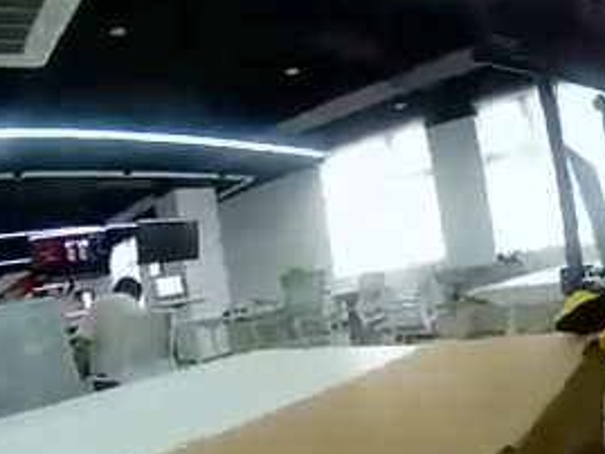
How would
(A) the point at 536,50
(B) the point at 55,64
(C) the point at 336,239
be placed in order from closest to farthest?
(A) the point at 536,50 < (B) the point at 55,64 < (C) the point at 336,239

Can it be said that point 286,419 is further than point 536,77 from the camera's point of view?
No

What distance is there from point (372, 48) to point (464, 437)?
4.022 m

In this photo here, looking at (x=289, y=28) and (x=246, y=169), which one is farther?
(x=246, y=169)

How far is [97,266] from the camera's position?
325.8 cm

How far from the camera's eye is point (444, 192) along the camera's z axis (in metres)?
4.789

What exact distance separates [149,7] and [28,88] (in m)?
1.194

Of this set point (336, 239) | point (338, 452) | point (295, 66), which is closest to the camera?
point (338, 452)

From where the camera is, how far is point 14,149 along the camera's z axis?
4.019m

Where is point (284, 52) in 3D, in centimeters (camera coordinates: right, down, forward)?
(-18.3, -141.7, 366.9)

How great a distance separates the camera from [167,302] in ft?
12.033

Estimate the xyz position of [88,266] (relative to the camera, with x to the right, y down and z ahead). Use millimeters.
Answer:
(-1580, 228, 3225)

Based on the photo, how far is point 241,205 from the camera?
659.3 cm

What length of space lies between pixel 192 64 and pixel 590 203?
10.633 ft

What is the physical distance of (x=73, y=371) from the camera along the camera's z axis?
108.9 centimetres

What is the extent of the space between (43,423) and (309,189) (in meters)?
5.210

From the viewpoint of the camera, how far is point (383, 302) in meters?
4.612

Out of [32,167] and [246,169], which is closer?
[32,167]

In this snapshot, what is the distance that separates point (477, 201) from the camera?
4542 mm

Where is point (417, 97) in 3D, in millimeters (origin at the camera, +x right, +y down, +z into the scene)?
(1169, -1405, 4821)

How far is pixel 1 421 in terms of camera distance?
0.767 m

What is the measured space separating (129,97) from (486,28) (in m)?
3.544

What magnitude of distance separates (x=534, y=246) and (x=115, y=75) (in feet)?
13.007
